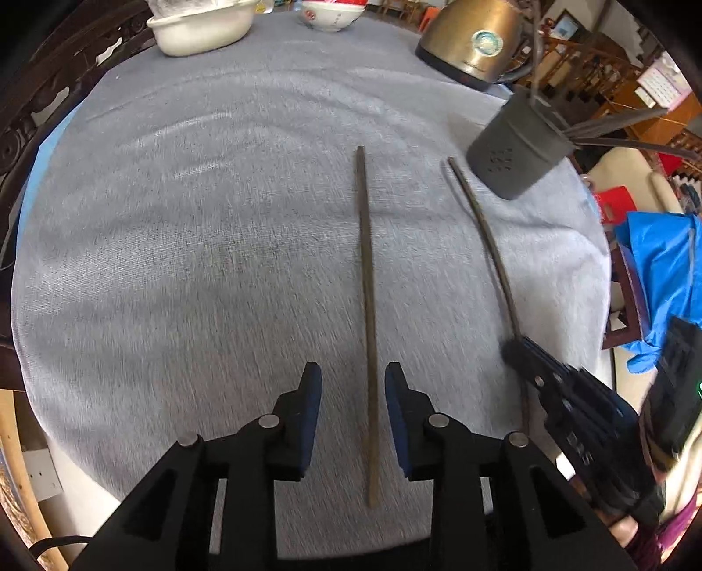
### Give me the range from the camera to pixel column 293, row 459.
About 2.6 inches.

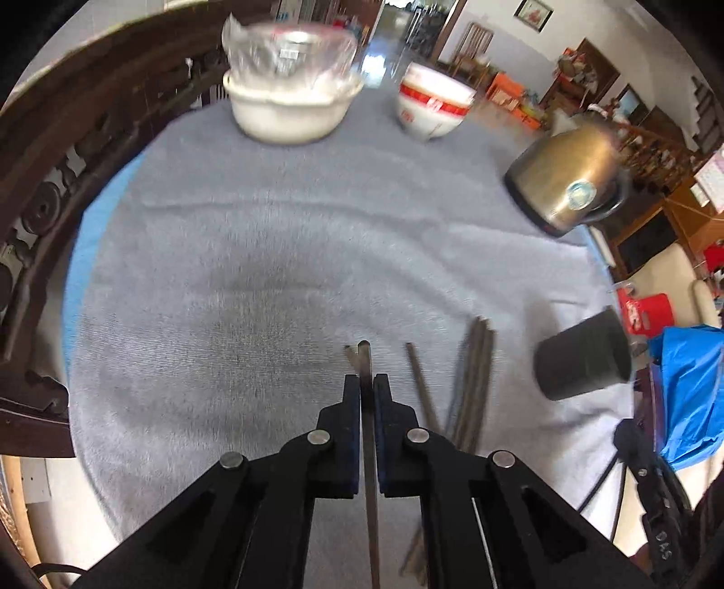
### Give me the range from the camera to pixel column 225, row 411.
About 7.3 inches.

